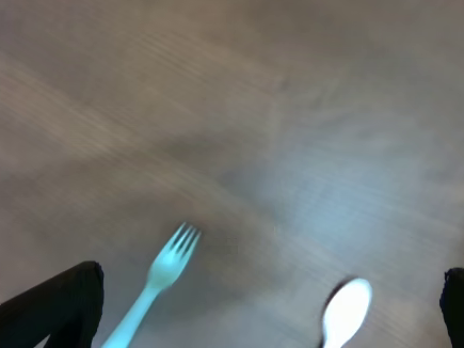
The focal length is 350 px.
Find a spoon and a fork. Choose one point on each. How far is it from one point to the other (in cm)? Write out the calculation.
Spoon: pixel (346, 310), depth ≈ 30.7 cm
Fork: pixel (173, 257), depth ≈ 29.8 cm
Difference across the image ≈ 15.9 cm
Depth difference = 30.7 - 29.8 = 0.9 cm
Distance = √(difference across the image² + depth difference²) = √(15.9² + 0.9²) = 15.9 cm
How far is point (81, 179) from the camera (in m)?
0.307
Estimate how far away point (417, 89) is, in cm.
34.7
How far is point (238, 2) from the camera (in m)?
0.343
